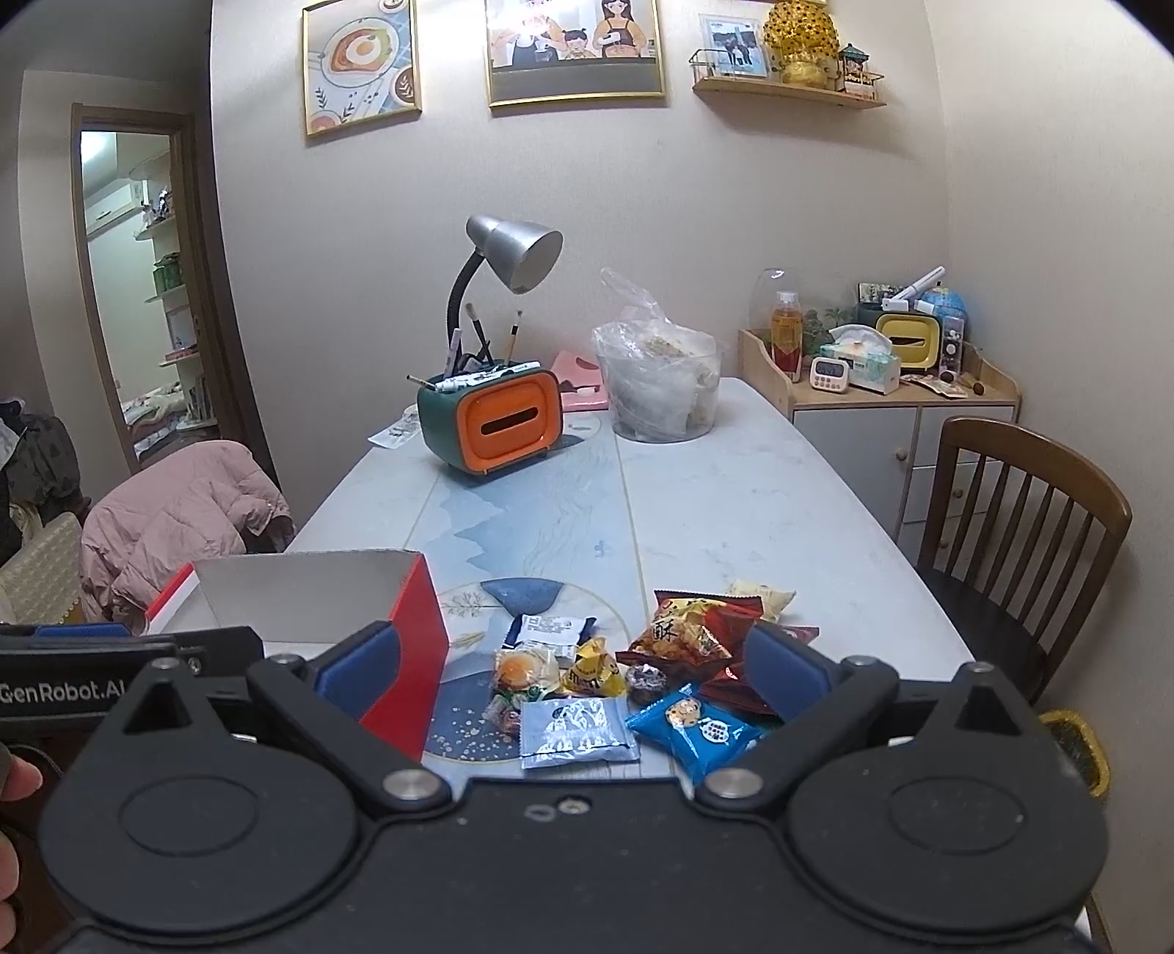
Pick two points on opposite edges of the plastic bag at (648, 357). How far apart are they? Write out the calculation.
Actual size ~ 21.1 cm
Opposite edges: (594, 350), (720, 367)
Apparent size = sqrt((720 - 594)**2 + (367 - 350)**2) = 127 px
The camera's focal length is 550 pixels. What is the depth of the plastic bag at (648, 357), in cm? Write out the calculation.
Distance = focal length * actual size / apparent size = 550 * 21.1 / 127 = 91.4 cm
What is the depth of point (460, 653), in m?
0.496
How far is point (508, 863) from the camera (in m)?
0.045
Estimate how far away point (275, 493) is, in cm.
115.3
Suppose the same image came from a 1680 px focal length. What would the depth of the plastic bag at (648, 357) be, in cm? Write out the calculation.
Distance = focal length * actual size / apparent size = 1680 * 21.1 / 127 = 279.1 cm
